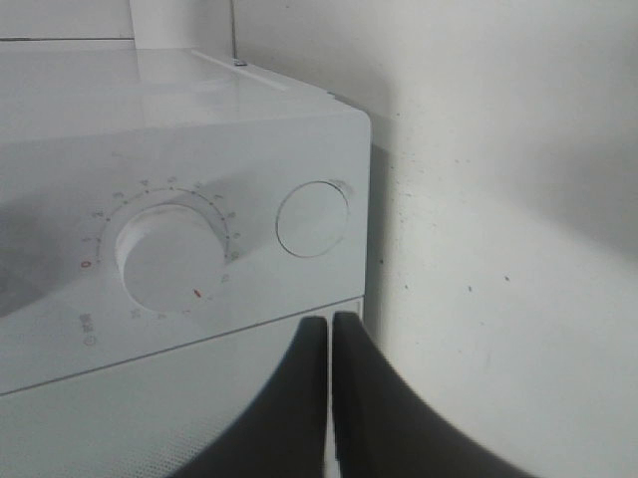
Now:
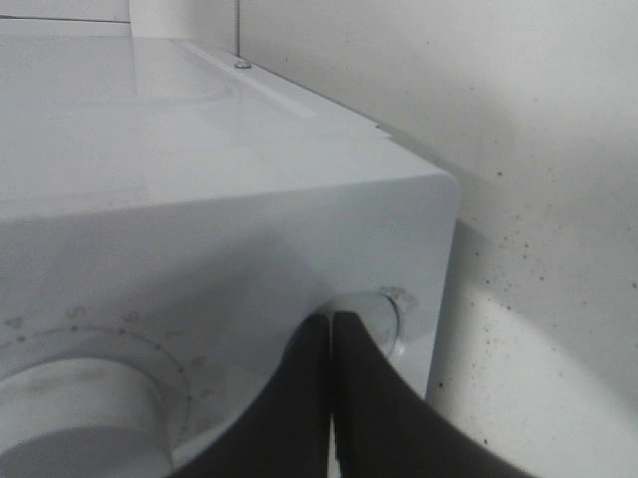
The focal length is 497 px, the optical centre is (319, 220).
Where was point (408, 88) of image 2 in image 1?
[349, 70]
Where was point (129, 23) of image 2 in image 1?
[133, 39]
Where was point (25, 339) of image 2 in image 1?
[148, 192]
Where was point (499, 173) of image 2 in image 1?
[398, 114]
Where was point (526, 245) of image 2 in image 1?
[414, 154]
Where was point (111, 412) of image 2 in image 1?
[193, 226]
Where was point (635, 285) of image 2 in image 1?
[457, 160]
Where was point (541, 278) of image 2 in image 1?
[421, 171]
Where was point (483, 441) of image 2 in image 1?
[405, 287]
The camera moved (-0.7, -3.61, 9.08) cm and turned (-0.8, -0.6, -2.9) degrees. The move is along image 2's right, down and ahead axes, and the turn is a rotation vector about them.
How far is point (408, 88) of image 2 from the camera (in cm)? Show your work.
Same point in image 1: (349, 70)
Lens distortion: small
Without the rotation = (349, 70) rotated by (0.8, 0.6, 2.9) degrees = (362, 64)
Disparity in x = 362 - 408 = -46 px
Pixels from centre = 362 - 319 = 43 px
Depth = (focal length × move right - pixels from centre × move ahead) / disparity = (497 × (-0.7) - 43 × 9.08) / (-46) = (-347.9 - 390.44) / (-46) = -738.34 / (-46) = 16.1 cm
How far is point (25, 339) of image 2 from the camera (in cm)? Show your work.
Same point in image 1: (148, 192)
Lens distortion: small
Without the rotation = (148, 192) rotated by (0.8, 0.6, 2.9) degrees = (155, 177)
Disparity in y = 177 - 339 = -162 px
Pixels from centre = 177 - 220 = -43 px
Depth = (focal length × move down - pixels from centre × move ahead) / disparity = (497 × (-3.61) - (-43) × 9.08) / (-162) = (-1794.17 - (-390.44)) / (-162) = -1403.73 / (-162) = 8.7 cm
